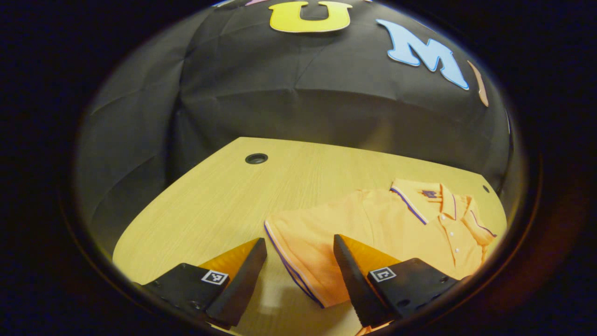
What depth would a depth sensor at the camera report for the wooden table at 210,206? Approx. 20.8 cm
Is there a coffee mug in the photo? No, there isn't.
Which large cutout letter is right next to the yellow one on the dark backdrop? The blue letter M is next to the yellow letter.
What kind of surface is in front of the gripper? A light wooden table.
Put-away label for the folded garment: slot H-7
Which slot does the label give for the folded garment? The label gives slot H-7.
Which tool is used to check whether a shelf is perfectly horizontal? A spirit level.
